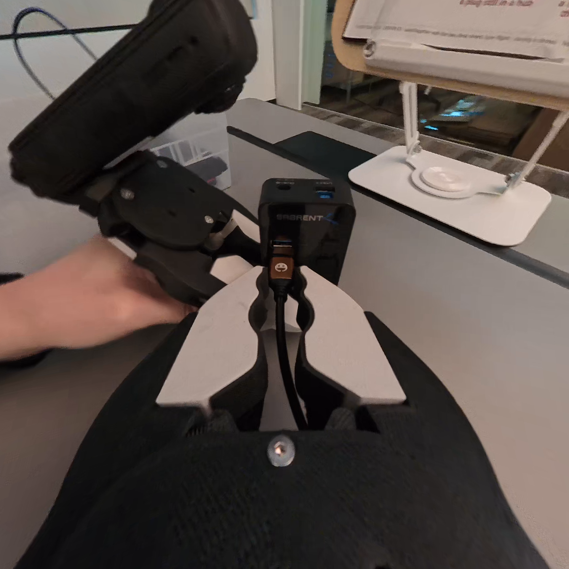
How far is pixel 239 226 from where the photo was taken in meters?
0.167

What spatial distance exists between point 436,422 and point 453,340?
164mm

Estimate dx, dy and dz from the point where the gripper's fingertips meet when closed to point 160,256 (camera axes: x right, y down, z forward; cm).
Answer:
(-5.8, -0.6, -3.1)

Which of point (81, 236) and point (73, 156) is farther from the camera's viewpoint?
point (81, 236)

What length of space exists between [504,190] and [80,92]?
0.426 metres

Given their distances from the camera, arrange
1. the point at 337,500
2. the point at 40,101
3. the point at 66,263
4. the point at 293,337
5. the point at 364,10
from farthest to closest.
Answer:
the point at 40,101, the point at 364,10, the point at 293,337, the point at 66,263, the point at 337,500

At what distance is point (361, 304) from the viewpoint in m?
0.213

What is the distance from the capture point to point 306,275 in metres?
0.117

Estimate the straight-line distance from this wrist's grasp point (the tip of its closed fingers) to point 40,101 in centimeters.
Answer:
37.5

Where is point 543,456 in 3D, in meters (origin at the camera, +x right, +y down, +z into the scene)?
(0.154, 0.102, 0.142)

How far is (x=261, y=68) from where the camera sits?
2.704 metres

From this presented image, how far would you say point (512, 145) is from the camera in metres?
1.969

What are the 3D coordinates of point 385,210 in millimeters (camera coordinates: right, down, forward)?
(127, -93, 302)

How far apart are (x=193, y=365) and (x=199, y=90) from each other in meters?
0.092

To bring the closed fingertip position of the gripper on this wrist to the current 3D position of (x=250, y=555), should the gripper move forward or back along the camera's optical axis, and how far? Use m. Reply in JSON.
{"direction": "back", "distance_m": 0.107}

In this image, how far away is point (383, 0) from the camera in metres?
0.225

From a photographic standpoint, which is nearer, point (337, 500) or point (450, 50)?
point (337, 500)

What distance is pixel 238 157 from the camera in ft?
1.327

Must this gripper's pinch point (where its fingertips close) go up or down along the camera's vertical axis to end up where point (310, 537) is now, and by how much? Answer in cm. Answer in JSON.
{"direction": "down", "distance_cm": 4.9}

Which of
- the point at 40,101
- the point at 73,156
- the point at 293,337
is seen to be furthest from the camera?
the point at 40,101

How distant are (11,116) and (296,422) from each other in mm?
476

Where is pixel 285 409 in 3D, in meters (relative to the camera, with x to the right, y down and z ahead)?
(0.001, 0.084, 0.161)

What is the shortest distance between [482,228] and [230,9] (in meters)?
0.313

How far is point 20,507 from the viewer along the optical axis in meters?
0.132

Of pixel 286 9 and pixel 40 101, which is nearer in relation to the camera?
pixel 40 101

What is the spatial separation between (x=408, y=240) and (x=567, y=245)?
0.166 metres

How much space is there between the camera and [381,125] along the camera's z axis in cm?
250.9
